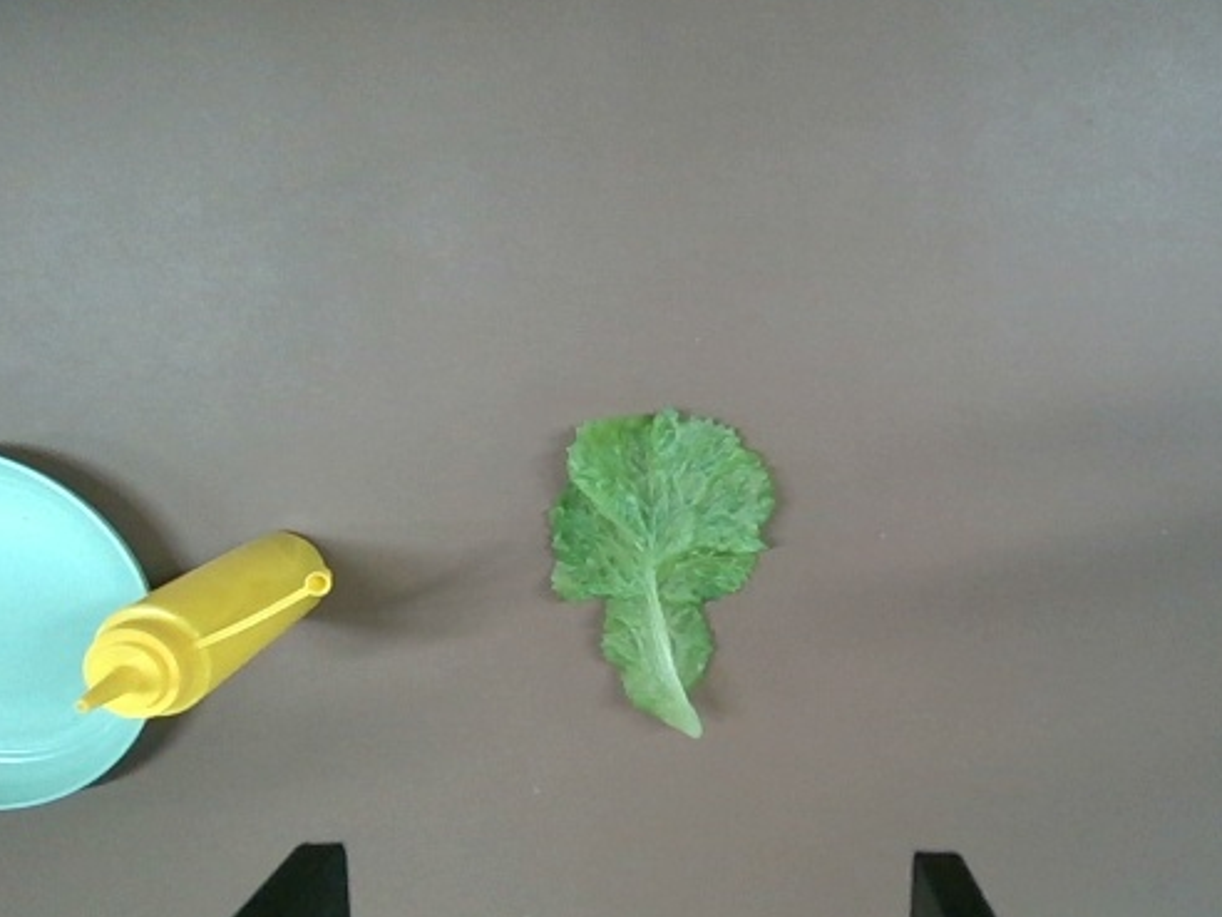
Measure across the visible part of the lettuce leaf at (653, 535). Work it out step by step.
True size ≈ 14.0 cm
Endpoints: (609, 663), (694, 417)
Size in pixels = √((694 − 609)² + (663 − 417)²) = 260 px
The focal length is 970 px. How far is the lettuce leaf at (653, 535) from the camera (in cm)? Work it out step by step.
Distance = focal length × true size ÷ size in pixels = 970 × 14.0 ÷ 260 = 52.2 cm
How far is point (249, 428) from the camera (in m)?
0.50
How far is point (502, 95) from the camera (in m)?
0.47
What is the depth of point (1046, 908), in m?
0.57
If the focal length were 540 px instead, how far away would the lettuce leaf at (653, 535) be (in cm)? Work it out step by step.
Distance = focal length × true size ÷ size in pixels = 540 × 14.0 ÷ 260 = 29.1 cm
